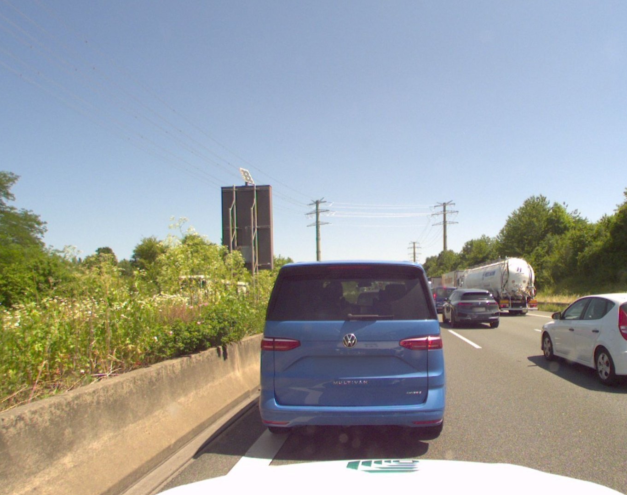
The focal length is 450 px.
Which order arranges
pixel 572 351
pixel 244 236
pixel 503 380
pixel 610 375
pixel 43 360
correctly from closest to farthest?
pixel 43 360, pixel 610 375, pixel 503 380, pixel 572 351, pixel 244 236

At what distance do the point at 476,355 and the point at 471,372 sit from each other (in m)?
2.32

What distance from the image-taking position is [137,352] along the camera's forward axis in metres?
4.77

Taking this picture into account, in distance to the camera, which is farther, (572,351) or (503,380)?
(572,351)

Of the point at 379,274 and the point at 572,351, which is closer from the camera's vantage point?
the point at 379,274

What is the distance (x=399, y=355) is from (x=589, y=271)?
4350 cm

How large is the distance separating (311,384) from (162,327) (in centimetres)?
228

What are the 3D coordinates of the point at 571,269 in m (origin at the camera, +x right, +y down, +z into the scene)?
(29.96, 2.39, 47.96)

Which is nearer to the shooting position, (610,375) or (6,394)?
(6,394)

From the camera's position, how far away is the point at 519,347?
442 inches

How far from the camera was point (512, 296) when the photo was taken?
96.0 ft

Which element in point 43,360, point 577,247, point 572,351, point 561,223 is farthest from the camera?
point 561,223

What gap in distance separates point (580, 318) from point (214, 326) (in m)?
6.35

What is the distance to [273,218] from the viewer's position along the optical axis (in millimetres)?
11758

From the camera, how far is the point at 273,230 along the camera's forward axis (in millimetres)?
11740

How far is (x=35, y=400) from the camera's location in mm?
3732

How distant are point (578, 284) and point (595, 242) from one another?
21.4 feet

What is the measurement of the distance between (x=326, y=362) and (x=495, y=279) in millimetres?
26946

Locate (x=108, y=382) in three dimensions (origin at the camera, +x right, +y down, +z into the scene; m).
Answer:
(-1.73, 1.16, 4.04)

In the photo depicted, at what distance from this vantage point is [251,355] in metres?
7.76

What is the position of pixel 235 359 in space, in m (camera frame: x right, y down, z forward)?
(-1.14, 1.71, 6.95)

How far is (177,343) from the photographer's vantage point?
5.59 meters

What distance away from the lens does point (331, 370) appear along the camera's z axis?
163 inches
